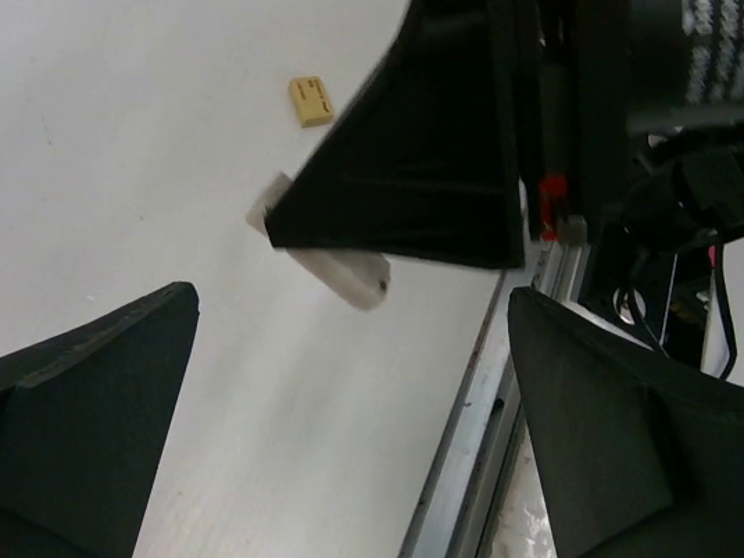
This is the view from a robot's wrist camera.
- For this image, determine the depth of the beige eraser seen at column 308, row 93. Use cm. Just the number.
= 36.8
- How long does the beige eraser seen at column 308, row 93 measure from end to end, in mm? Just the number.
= 34
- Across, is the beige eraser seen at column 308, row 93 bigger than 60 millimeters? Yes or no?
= No
